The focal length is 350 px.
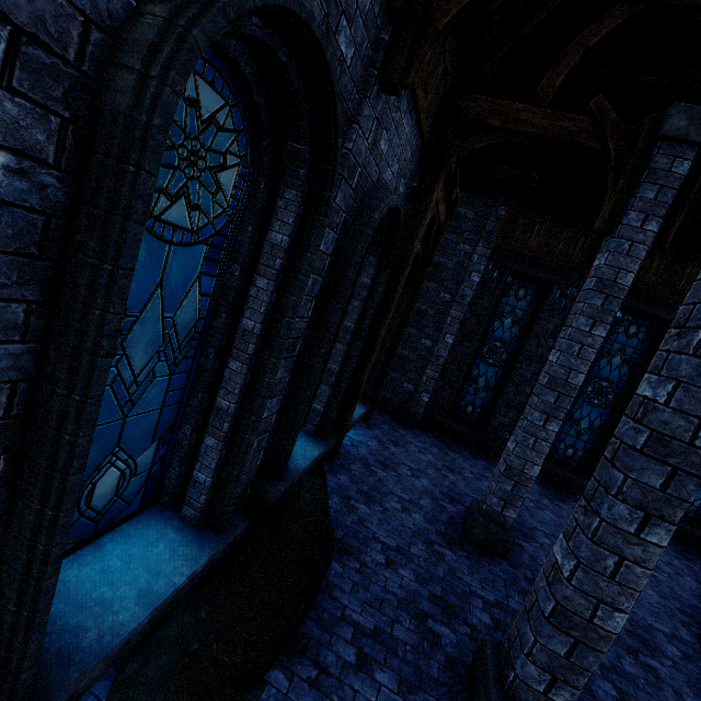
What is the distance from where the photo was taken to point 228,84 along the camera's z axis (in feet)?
7.85

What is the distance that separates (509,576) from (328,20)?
7.18m

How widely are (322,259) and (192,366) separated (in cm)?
169

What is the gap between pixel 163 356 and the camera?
2.82 meters

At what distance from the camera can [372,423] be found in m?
9.97

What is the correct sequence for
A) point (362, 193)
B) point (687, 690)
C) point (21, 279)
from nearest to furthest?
point (21, 279) → point (362, 193) → point (687, 690)

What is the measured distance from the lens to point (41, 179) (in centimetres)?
132

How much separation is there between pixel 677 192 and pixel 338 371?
5654 mm

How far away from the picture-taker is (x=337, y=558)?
465 cm

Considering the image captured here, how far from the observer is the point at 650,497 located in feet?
8.81

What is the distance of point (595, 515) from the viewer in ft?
9.47

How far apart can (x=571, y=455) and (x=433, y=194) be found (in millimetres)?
8739

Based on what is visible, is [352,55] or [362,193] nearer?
[352,55]

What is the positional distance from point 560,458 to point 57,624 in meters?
11.5

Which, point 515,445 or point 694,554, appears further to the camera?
point 694,554

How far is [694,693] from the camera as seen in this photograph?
4594mm

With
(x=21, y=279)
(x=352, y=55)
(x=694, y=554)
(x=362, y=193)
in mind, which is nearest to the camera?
(x=21, y=279)

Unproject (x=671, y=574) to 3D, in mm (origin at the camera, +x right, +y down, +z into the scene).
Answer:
(6979, 4863, 7609)

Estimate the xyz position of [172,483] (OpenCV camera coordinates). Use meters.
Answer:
(-1.76, 1.32, 3.47)

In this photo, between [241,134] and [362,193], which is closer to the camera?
[241,134]

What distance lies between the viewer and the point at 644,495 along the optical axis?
270 cm

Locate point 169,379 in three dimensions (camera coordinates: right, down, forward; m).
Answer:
(-1.54, 0.25, 2.98)

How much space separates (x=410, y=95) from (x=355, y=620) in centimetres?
626
